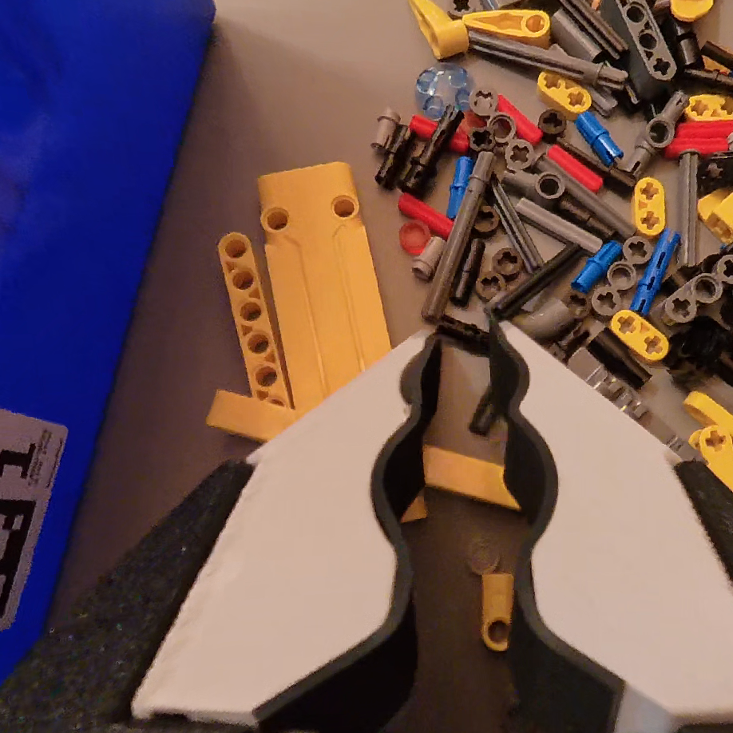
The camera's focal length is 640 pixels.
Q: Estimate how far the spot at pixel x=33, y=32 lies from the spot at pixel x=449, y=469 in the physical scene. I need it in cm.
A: ~10 centimetres.
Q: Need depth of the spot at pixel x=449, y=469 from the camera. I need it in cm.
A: ~14 centimetres.
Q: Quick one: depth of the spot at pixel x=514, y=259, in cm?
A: ~16 centimetres.
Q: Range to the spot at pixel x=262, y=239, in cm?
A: ~17 centimetres.
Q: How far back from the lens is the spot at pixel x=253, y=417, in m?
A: ~0.15 metres.
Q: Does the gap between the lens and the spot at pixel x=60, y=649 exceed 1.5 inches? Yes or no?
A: Yes.
